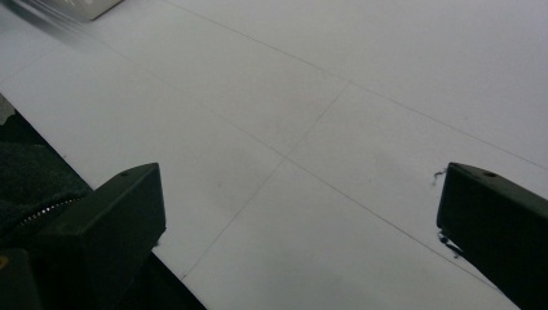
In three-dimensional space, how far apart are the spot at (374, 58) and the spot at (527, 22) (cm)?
Straight line: 14.4cm.

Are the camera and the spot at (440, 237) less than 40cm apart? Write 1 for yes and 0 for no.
1

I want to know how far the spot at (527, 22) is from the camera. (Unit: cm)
That's 25.4cm.

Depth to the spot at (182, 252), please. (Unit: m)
That's 0.186m.

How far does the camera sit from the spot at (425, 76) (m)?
It's roughly 0.236m from the lens.

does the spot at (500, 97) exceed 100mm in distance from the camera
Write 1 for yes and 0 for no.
1

